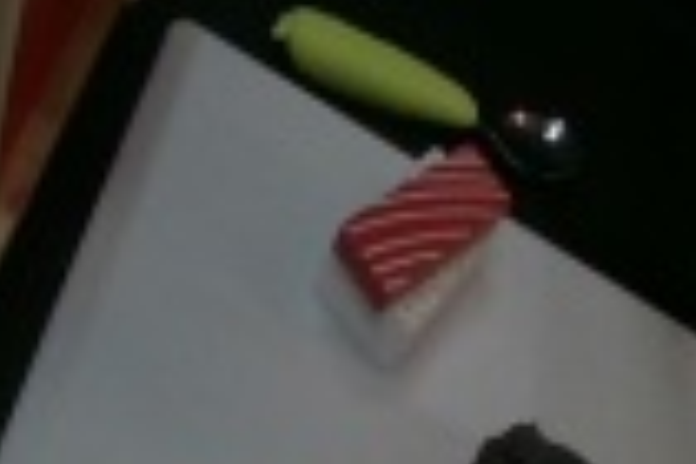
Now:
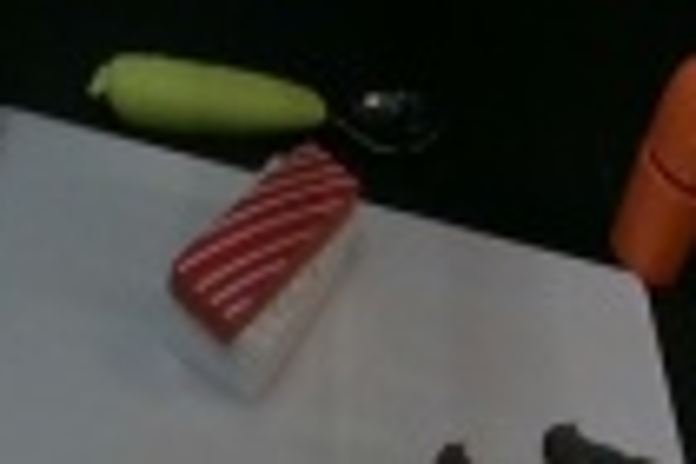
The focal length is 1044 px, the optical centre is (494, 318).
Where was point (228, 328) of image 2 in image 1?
[383, 299]
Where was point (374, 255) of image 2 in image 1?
[513, 270]
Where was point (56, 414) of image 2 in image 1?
[215, 328]
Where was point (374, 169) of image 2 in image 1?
[518, 186]
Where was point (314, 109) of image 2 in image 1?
[468, 111]
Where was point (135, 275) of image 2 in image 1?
[295, 219]
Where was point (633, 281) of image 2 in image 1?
out of view
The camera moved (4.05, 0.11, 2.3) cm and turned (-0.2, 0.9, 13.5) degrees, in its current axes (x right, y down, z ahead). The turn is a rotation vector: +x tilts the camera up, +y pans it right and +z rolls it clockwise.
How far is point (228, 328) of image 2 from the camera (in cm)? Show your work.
Match in image 1: (383, 299)
Lens distortion: small
Without the rotation = (383, 299) rotated by (0.2, -0.9, -13.5) degrees = (365, 324)
Shift in x = 365 - 228 = 137 px
Pixels from centre = 365 - 494 = -129 px
Depth = (focal length × move right - pixels from centre × move ahead) / shift = (1044 × 4.05 - (-129) × 2.3) / 137 = (4228.2 - (-296.7)) / 137 = 4524.9 / 137 = 33.0 cm
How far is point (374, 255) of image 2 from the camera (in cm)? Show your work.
Match in image 1: (513, 270)
Lens distortion: small, but non-square pixels can throw off triangulation
Depth ≈ 40.7 cm
